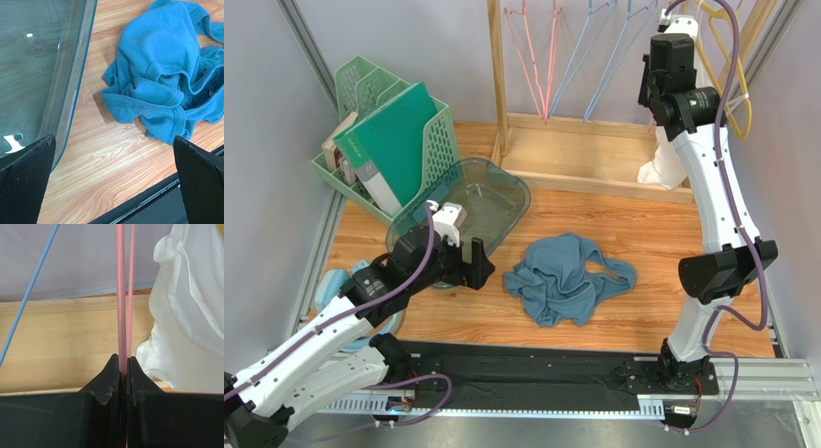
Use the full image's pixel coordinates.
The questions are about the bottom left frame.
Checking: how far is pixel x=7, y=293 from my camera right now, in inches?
roughly 21.3 inches
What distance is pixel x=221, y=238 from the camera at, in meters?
roughly 0.210 meters
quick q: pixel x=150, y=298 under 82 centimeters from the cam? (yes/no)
yes
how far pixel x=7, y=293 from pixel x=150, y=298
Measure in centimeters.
roughly 37.1 centimeters
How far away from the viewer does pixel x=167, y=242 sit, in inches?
roughly 11.1 inches
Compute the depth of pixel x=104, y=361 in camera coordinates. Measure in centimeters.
roughly 51.7 centimeters
